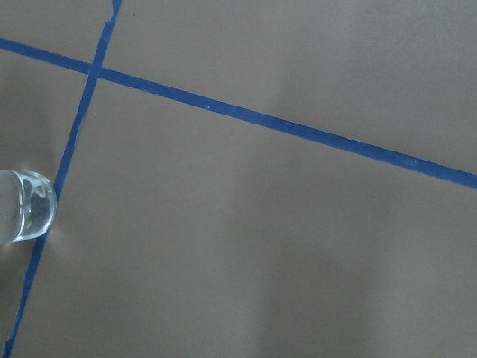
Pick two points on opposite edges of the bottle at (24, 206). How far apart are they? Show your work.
Real span ≈ 5.6 cm
Endpoints: (24, 171), (24, 239)
Span in pixels = 239 − 171 = 68 px
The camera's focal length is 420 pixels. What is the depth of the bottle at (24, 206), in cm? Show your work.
Distance = focal length × real span / span in pixels = 420 × 5.6 / 68 = 34.6 cm
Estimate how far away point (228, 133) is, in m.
0.342
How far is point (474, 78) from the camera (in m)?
0.308
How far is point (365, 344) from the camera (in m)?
0.311
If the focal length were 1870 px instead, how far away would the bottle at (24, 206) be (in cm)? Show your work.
Distance = focal length × real span / span in pixels = 1870 × 5.6 / 68 = 154.0 cm
